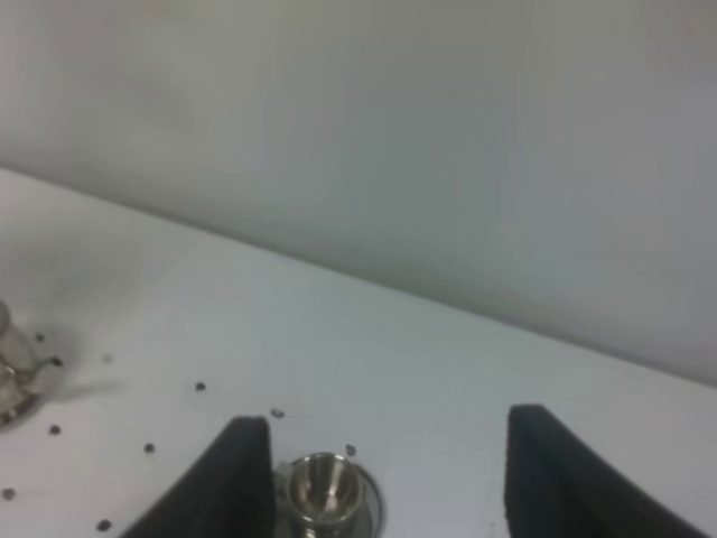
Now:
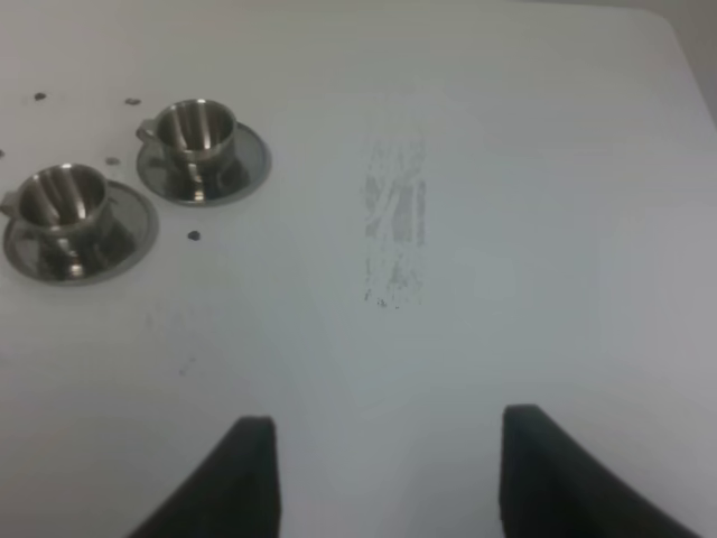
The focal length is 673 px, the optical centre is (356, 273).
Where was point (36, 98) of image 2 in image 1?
[197, 387]
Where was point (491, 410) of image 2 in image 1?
out of view
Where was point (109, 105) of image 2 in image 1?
[255, 412]
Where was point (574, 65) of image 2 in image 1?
[707, 472]
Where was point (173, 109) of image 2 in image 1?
[306, 460]
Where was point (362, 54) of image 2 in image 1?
[495, 402]
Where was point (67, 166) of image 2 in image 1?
hidden
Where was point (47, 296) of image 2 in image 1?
out of view
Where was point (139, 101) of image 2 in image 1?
[282, 414]
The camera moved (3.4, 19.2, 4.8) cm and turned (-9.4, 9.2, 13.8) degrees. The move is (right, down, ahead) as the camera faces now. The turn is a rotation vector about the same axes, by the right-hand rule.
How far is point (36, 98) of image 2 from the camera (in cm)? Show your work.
Same point in image 1: (197, 387)
Lens distortion: small
Without the rotation = (197, 387) rotated by (9.4, -9.2, -13.8) degrees = (103, 328)
Parallax in y = 328 − 98 = 230 px
Pixels from centre = 328 − 273 = 55 px
Depth = (focal length × move down − pixels from centre × move ahead) ÷ parallax = (673 × 19.2 − 55 × 4.8) ÷ 230 = (12921.6 − 264) ÷ 230 = 12657.6 ÷ 230 = 55.0 cm
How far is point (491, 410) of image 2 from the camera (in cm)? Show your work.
Same point in image 1: out of view, so can't triangulate
Estimated depth ≈ 39.0 cm
